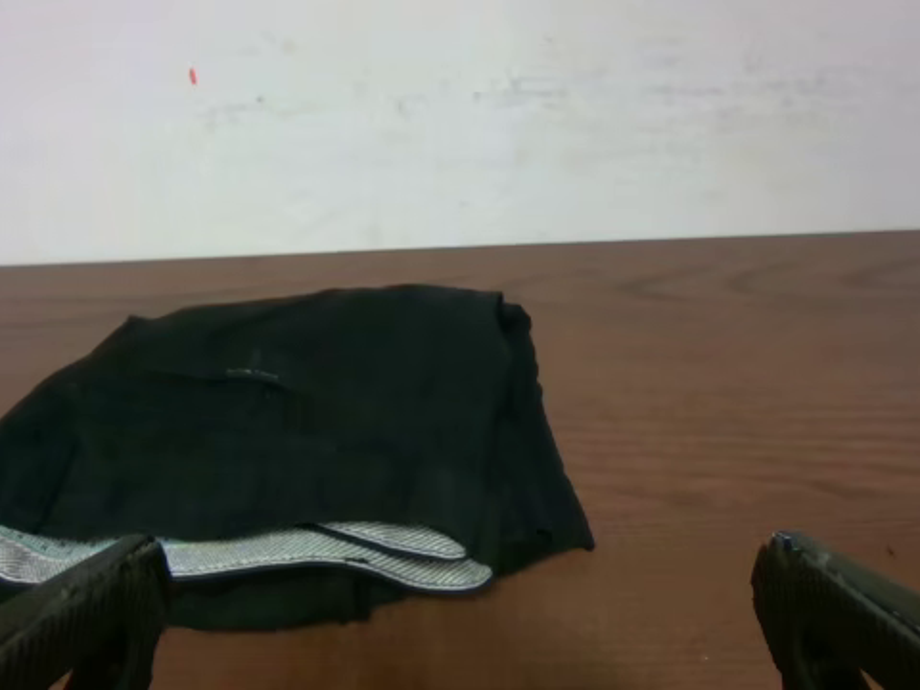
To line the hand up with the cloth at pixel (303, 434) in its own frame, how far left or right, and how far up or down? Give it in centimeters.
7.5 cm to the left, 9.3 cm down
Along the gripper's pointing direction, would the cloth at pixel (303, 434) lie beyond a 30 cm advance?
no
